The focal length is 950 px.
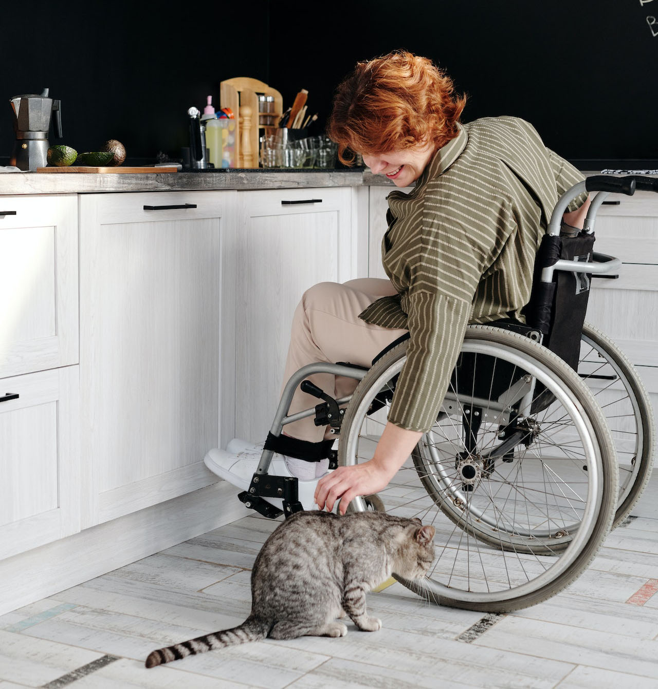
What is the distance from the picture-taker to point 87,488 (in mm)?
2117

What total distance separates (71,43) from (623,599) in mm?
2197

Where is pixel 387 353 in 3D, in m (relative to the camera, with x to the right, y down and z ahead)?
(0.12, 0.02, 1.91)

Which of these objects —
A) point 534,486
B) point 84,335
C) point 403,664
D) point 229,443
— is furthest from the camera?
point 534,486

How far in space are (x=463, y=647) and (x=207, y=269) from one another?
1.12 m

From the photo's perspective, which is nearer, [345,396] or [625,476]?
[345,396]

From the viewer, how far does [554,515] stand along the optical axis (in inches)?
104

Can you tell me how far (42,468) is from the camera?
2.00 meters

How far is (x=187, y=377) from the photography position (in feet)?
7.83

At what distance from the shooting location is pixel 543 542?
214 cm

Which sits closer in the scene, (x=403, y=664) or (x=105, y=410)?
(x=403, y=664)

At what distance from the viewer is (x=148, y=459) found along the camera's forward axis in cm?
228

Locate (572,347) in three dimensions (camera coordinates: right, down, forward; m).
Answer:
(0.51, 0.01, 2.00)

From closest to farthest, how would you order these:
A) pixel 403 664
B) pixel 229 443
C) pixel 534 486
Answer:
pixel 403 664
pixel 229 443
pixel 534 486

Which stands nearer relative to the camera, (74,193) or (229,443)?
(74,193)

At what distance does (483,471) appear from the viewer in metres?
1.90

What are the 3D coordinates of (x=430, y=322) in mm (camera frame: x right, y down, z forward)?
(187, -41, 1752)

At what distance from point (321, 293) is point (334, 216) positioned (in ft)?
2.91

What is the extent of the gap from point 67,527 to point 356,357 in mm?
730

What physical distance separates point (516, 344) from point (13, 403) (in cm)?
101

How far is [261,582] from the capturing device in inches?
71.9

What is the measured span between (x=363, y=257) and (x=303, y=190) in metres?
0.45

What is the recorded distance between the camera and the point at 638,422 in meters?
2.22
